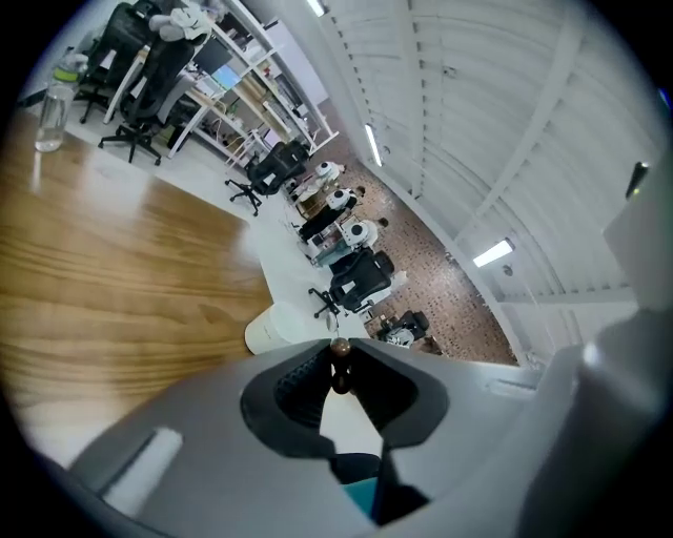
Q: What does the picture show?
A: A tilted fisheye view past a gripper shows a wooden tabletop in a workspace with black office chairs, shelves and a brick wall.
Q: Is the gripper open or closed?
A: The gripper looks closed, with its tips meeting in the middle.
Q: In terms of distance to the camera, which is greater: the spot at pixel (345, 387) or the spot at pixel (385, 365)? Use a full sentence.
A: In terms of distance to the camera, between the spot at pixel (345, 387) and the spot at pixel (385, 365) the larger belongs to the spot at pixel (345, 387).
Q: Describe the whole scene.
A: A wrist or hand-held camera looks past a grey and black gripper at a wooden table, with a clear bottle and a white cup-like container nearby. Beyond it are black office chairs, white desks and shelves, and several white machines in front of a brick wall. The white ceiling has bright strip lights, and the whole view is tilted.
